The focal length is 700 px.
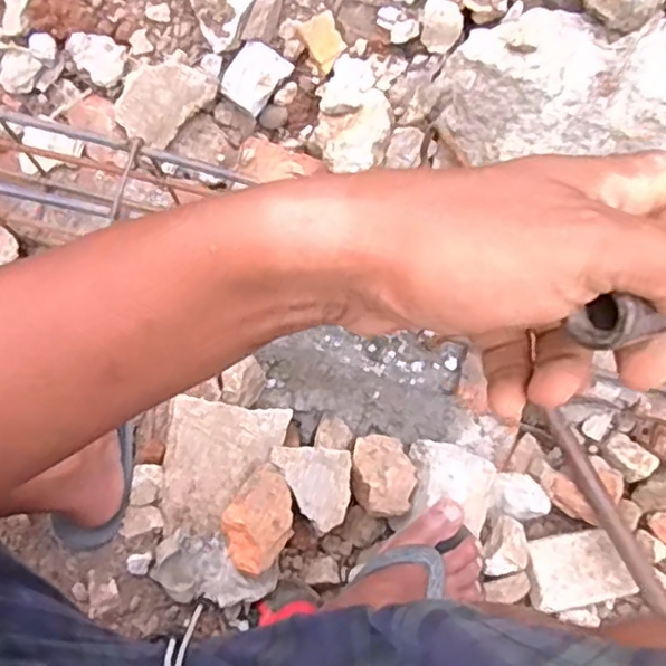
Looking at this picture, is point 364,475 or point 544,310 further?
point 364,475

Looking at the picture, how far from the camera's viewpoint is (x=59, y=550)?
68.3 cm

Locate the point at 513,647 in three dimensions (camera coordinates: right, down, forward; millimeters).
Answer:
(79, 139, 317)

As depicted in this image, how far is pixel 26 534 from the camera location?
2.205 feet

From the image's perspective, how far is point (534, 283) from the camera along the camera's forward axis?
192mm

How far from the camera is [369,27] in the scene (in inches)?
31.55

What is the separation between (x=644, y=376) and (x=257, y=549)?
1.538 feet

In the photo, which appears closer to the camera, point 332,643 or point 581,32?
point 332,643

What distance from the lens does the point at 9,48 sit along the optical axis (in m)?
0.791

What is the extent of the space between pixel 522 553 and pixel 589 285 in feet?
2.000

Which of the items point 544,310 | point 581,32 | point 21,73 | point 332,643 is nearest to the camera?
point 544,310

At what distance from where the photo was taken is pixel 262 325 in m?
0.229

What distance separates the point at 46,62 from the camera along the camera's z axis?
79.7 cm

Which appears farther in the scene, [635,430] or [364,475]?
[635,430]

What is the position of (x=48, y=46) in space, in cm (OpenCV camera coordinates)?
(-33.5, -33.7, 79.0)

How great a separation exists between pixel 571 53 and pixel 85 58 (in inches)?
21.41

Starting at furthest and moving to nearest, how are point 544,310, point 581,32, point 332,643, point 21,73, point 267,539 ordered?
point 21,73 → point 581,32 → point 267,539 → point 332,643 → point 544,310

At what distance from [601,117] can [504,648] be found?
0.568 metres

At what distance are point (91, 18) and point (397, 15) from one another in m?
0.359

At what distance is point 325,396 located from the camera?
77.3 centimetres

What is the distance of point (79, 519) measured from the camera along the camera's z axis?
0.661 m

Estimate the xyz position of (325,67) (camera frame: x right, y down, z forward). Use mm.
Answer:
(-9, -311, 806)

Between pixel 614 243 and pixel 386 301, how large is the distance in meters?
0.064
